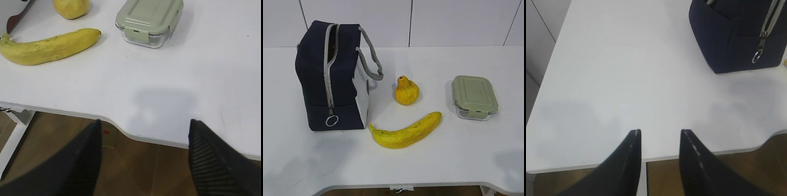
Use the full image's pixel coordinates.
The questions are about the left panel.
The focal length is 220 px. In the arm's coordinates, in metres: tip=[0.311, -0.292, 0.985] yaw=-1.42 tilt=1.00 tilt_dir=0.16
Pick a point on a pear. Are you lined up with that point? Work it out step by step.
Pear: at (71, 1)
Going straight down, the gripper lands at: (142, 192)
Offset right in the image: about -0.145 m
Offset up in the image: about 0.358 m
Image right, in the arm's axes = (cos(yaw), sin(yaw)) = (cos(-1.42), sin(-1.42)) = (0.150, -0.989)
Image up, in the arm's axes = (-sin(yaw), cos(yaw)) = (0.989, 0.150)
Move = offset right * image right + offset up * image up = -0.145 * (0.150, -0.989) + 0.358 * (0.989, 0.150) = (0.332, 0.197) m
New position = tip + move = (0.311, -0.292) + (0.332, 0.197) = (0.643, -0.095) m
Distance to move = sqrt(0.332^2 + 0.197^2) = 0.386 m
Lined up (within 0.02 m)? 0.386 >= 0.02, so no
